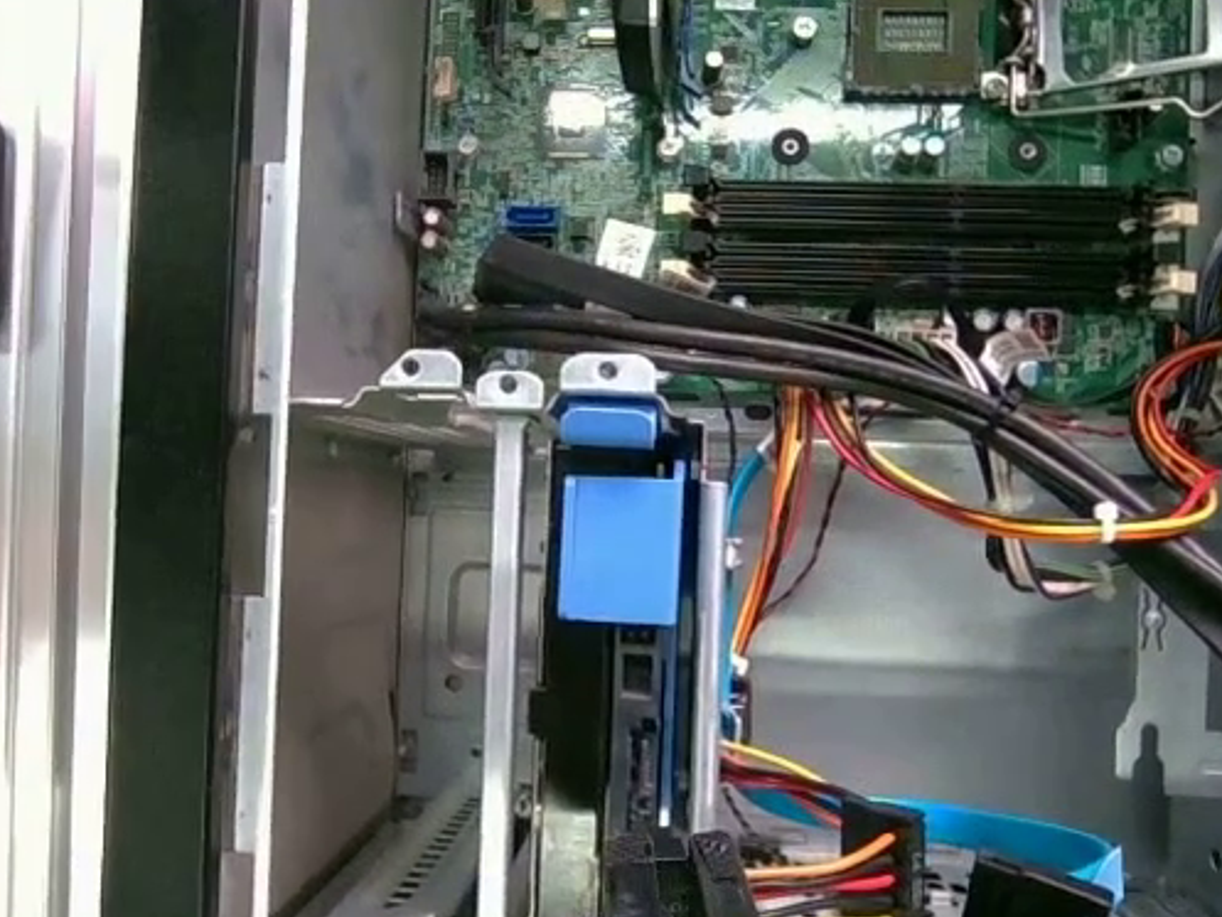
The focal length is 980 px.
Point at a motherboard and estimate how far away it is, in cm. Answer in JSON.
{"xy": [726, 97], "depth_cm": 31.2}
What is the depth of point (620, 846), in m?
0.15
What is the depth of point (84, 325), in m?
0.35
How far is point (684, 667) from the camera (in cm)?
18.2
